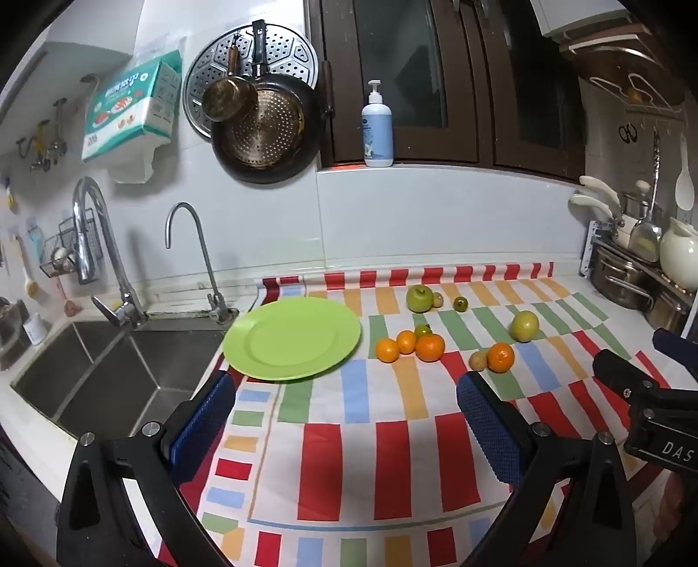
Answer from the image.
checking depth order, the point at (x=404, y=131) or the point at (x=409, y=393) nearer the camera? the point at (x=409, y=393)
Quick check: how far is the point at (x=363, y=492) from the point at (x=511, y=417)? 19.9 cm
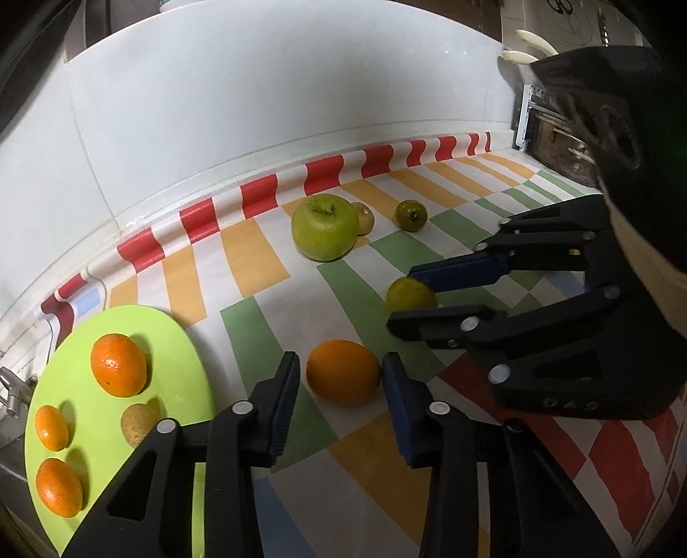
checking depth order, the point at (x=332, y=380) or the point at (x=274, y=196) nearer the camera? the point at (x=332, y=380)
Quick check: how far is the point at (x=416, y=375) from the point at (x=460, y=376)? 2.5 cm
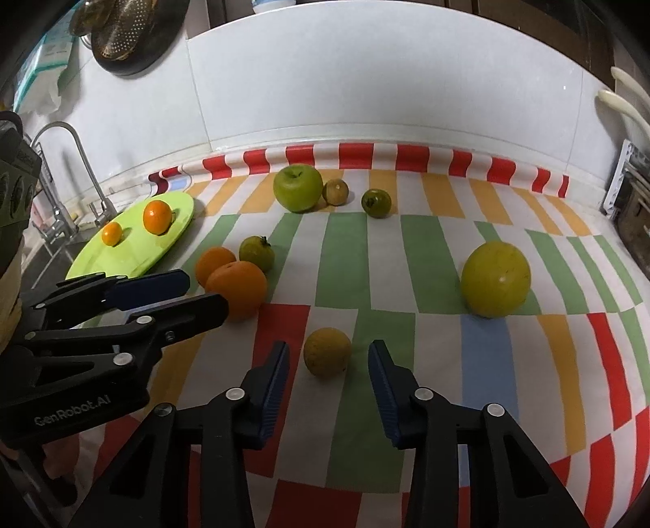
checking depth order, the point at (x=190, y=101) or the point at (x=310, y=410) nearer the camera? the point at (x=310, y=410)
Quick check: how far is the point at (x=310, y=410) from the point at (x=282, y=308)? 7.3 cm
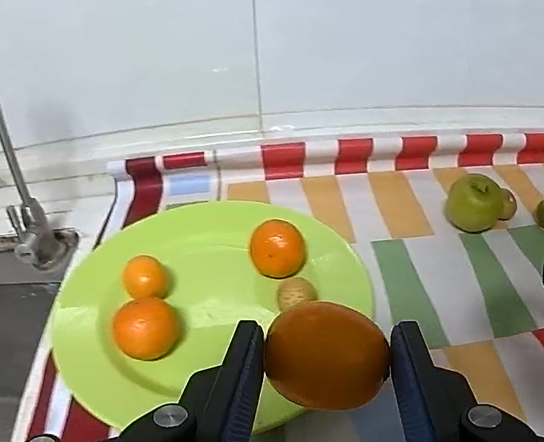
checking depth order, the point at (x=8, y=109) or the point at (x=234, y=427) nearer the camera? the point at (x=234, y=427)
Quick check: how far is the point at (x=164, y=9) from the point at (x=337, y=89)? 18.2 cm
